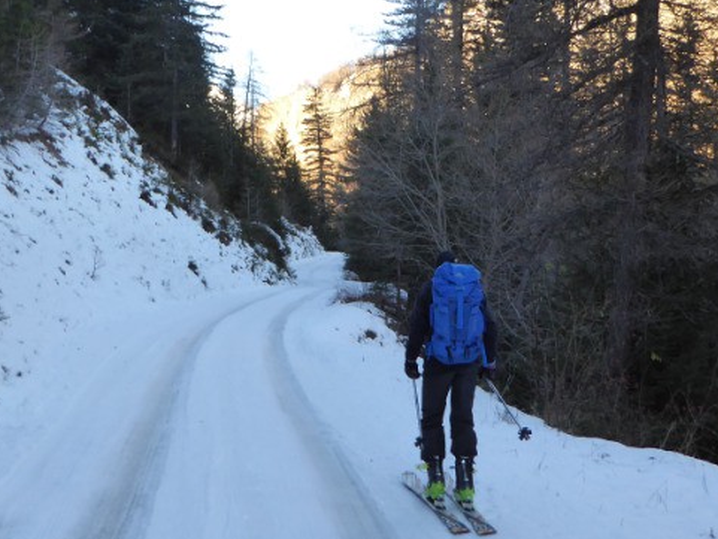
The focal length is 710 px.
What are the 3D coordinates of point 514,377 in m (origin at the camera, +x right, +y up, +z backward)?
(3.23, -2.22, -15.23)

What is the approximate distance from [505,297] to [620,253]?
3.62 m

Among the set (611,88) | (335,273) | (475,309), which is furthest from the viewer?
(335,273)

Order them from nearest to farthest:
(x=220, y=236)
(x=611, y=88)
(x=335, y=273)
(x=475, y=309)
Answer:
(x=475, y=309), (x=611, y=88), (x=220, y=236), (x=335, y=273)

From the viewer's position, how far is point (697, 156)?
36.3ft

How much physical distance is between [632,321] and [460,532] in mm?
7302

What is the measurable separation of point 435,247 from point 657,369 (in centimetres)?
619

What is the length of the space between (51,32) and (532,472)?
20.9 meters

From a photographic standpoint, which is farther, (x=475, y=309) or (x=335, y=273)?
(x=335, y=273)

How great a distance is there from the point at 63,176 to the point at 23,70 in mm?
3538

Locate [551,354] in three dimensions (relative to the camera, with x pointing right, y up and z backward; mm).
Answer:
(3409, -1482, -12919)

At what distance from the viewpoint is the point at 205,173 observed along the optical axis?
121 ft

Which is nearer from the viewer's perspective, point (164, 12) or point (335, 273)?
point (164, 12)

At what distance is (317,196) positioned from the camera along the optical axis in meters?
65.3

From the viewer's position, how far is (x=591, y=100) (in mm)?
10872

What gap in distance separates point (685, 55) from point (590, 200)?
2584 mm

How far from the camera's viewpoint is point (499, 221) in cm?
1521

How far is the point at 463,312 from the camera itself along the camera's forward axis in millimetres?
5463

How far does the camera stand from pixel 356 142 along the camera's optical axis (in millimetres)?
20767

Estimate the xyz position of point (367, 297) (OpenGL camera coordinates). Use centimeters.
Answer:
(30, -101, -2674)

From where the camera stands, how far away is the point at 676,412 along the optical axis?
11841 mm

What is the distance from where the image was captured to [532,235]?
12551 millimetres

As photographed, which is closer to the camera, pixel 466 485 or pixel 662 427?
pixel 466 485
